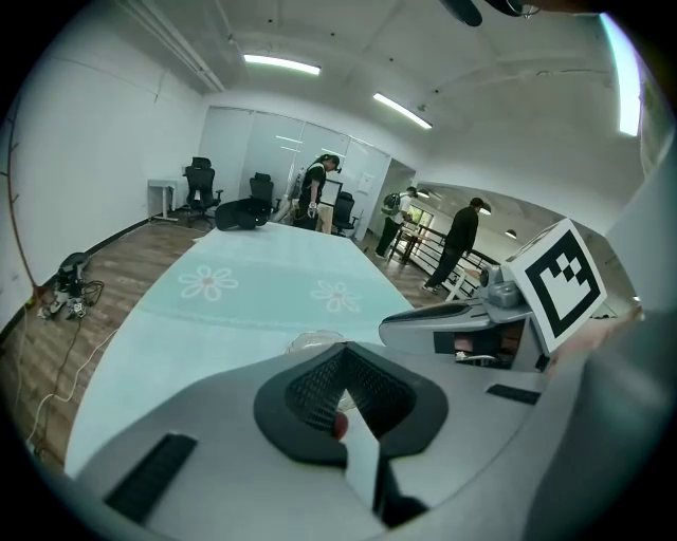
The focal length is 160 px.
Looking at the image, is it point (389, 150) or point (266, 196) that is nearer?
point (266, 196)

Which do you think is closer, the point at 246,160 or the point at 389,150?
the point at 246,160

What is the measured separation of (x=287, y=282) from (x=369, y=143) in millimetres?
4068

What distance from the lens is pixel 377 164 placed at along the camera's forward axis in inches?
135.90

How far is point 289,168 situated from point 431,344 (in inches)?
151.05

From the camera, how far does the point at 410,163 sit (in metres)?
3.56

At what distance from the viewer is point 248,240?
24.93 inches

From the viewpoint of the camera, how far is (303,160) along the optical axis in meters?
3.02

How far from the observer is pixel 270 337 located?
292mm

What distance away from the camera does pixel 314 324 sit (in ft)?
1.18

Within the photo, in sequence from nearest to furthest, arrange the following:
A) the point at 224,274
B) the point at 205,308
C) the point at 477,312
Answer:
the point at 477,312
the point at 205,308
the point at 224,274

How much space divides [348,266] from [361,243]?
354.1 cm

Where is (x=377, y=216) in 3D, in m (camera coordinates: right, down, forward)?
(1.118, -1.597, 4.662)

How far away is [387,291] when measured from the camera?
605 millimetres

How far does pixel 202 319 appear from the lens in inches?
10.31

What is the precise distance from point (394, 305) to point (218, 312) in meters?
0.51

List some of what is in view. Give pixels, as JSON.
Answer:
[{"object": "plate", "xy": [313, 342]}]

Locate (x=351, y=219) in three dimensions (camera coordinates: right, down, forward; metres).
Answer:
(0.288, -1.239, 3.905)
